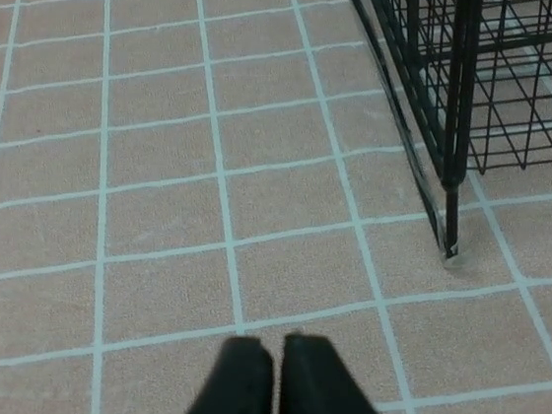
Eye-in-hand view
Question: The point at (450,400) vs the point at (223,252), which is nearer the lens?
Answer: The point at (450,400).

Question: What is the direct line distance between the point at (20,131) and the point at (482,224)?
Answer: 0.205 metres.

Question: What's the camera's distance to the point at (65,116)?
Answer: 0.400 metres.

